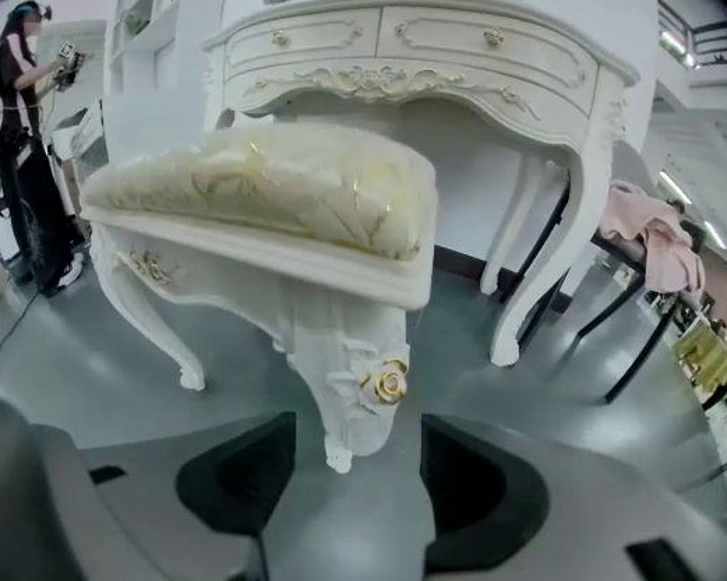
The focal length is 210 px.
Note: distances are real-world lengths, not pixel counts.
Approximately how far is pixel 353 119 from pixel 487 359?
966 mm

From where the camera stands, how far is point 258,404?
1.343 ft

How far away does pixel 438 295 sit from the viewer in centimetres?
79.5

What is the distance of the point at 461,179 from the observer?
0.717 metres

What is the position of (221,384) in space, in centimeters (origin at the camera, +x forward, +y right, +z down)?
(42.5, -35.2, 22.9)

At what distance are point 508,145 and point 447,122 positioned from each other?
0.229 metres

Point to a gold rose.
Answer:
(378, 381)

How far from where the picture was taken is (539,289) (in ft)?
1.345

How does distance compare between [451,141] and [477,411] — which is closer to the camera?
[477,411]

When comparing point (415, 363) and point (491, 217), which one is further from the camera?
point (491, 217)

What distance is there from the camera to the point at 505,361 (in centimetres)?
55.7

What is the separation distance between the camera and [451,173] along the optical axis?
71.8 cm

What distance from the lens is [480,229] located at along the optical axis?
791 mm

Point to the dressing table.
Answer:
[431, 48]

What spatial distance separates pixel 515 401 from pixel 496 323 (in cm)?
29.4

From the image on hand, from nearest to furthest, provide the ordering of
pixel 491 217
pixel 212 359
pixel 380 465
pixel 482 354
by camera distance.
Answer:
pixel 380 465 → pixel 212 359 → pixel 482 354 → pixel 491 217

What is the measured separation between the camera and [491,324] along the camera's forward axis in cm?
70.3

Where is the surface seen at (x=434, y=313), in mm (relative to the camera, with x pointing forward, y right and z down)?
(723, 252, 79)

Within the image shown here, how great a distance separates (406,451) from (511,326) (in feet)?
1.339
